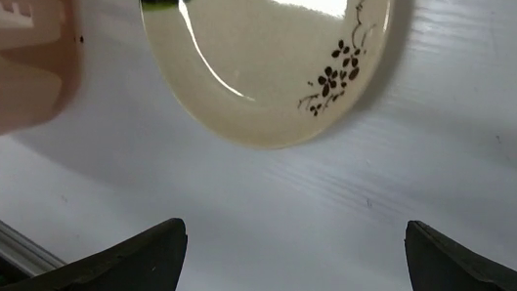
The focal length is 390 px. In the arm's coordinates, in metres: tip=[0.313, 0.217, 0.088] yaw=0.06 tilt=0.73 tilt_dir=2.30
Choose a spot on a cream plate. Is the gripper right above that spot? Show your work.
Cream plate: at (268, 36)
Where the gripper would land: (363, 179)
Error right in the picture ≈ -0.058 m
Error up in the picture ≈ 0.074 m
Picture right, in the arm's axes = (cos(yaw), sin(yaw)) = (cos(0.06), sin(0.06)) = (0.998, 0.060)
Picture up, in the arm's axes = (-sin(yaw), cos(yaw)) = (-0.060, 0.998)
Move = error right × picture right + error up × picture up = -0.058 × (0.998, 0.060) + 0.074 × (-0.060, 0.998) = (-0.062, 0.070) m
Target = tip + move = (0.313, 0.217) + (-0.062, 0.070) = (0.251, 0.287) m
Distance to move = √((-0.062)² + 0.070²) = 0.094 m
Lined up (within 0.02 m)? 0.094 ≥ 0.02, so no
